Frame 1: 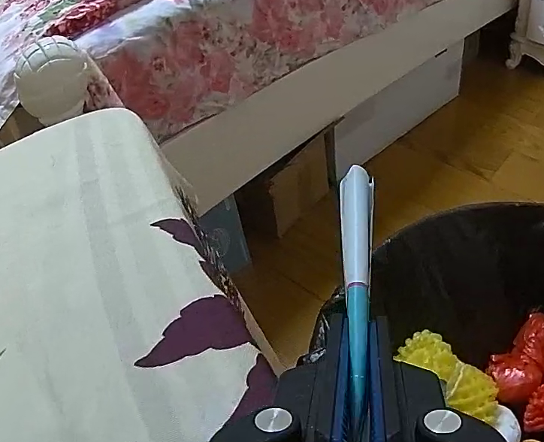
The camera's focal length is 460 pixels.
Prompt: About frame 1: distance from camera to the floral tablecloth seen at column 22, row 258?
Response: About 221 millimetres.

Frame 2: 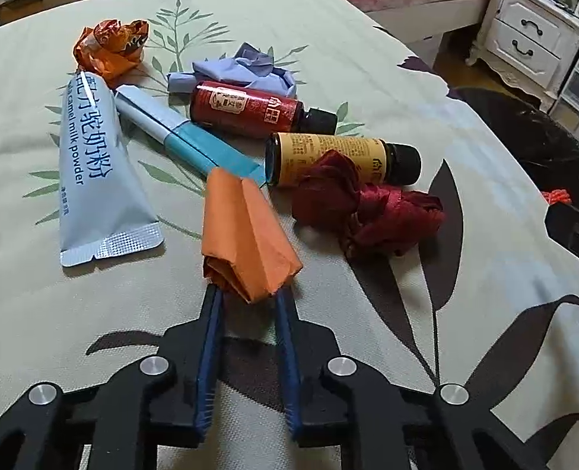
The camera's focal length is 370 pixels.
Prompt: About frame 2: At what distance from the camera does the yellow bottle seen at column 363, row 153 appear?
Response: About 151 millimetres.

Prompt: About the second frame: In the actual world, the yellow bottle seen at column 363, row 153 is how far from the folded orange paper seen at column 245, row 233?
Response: About 66 millimetres.

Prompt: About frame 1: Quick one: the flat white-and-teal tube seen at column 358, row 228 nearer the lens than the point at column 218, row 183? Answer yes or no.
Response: Yes.

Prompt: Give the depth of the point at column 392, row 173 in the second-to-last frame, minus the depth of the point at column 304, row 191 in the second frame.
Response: 1059 millimetres.

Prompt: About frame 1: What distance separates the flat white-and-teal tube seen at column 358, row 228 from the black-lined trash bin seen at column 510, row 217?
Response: About 218 millimetres.

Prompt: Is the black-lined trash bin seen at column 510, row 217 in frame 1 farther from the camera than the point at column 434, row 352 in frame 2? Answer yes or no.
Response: Yes.

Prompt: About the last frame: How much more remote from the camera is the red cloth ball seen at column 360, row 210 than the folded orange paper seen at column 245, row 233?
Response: About 20 millimetres.

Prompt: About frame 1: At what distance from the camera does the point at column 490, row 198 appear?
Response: About 1088 millimetres.

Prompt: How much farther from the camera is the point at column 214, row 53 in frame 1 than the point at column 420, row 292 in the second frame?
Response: 521 millimetres.

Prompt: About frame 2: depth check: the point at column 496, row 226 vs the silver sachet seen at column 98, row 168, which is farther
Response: The point at column 496, row 226.

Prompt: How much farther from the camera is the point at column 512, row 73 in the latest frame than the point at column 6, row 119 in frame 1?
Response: 997 millimetres.

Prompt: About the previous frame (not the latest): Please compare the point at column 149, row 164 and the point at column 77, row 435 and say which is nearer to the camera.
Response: The point at column 77, row 435.

